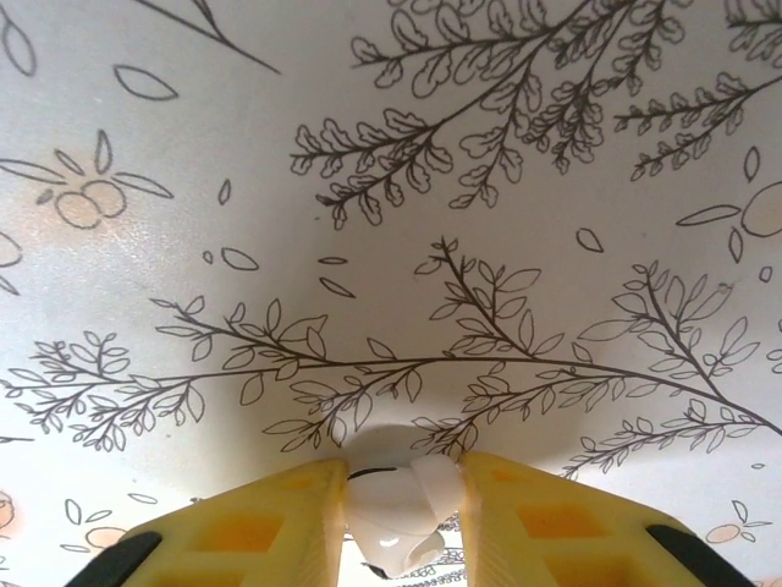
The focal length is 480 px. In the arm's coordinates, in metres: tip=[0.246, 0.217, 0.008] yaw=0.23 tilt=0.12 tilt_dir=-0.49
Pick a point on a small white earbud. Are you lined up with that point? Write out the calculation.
Small white earbud: at (389, 499)
Where the gripper would land: (400, 475)
Gap right in the image ≈ -0.004 m
Gap up in the image ≈ 0.007 m (as if seen from straight overhead; perspective puts the point's pixel below the landing spot)
Image right, in the arm's axes = (cos(yaw), sin(yaw)) = (cos(0.23), sin(0.23)) = (0.974, 0.228)
Image up, in the arm's axes = (-sin(yaw), cos(yaw)) = (-0.228, 0.974)
Move = gap right · image right + gap up · image up = -0.004 · (0.974, 0.228) + 0.007 · (-0.228, 0.974) = (-0.005, 0.006) m
Goal = tip + move = (0.246, 0.217) + (-0.005, 0.006) = (0.241, 0.223) m
Distance to move = √((-0.005)² + 0.006²) = 0.008 m
Lined up (within 0.02 m)? 0.008 < 0.02, so yes
